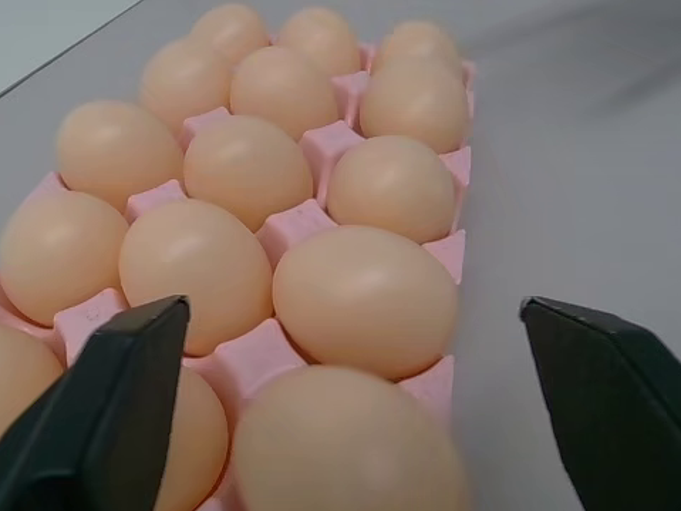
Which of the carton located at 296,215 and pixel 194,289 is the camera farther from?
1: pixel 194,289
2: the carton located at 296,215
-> 2: the carton located at 296,215
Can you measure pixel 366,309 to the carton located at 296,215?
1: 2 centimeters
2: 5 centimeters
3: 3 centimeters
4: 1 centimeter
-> 2: 5 centimeters
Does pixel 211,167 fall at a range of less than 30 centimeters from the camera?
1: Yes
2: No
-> 1: Yes
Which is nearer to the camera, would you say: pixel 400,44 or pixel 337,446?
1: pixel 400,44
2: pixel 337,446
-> 2: pixel 337,446
